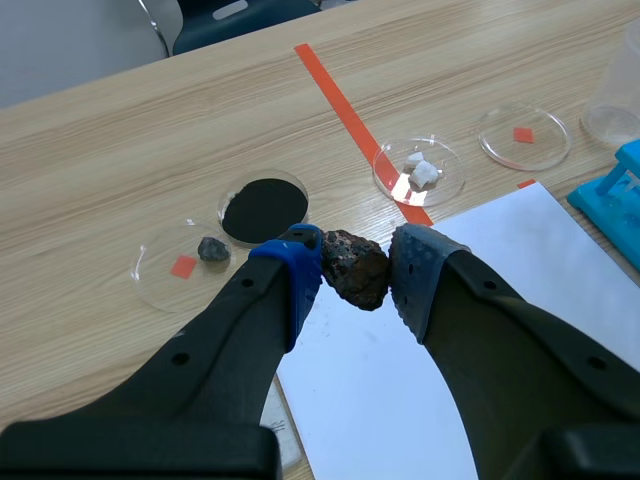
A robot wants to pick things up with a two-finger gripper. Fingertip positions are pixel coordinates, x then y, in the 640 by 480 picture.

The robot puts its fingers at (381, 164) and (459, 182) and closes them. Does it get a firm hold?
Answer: Yes

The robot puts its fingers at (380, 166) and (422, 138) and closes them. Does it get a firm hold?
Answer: No

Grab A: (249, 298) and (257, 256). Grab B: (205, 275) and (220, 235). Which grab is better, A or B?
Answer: B

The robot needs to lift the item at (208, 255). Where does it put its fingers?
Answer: [[210, 275], [220, 236]]

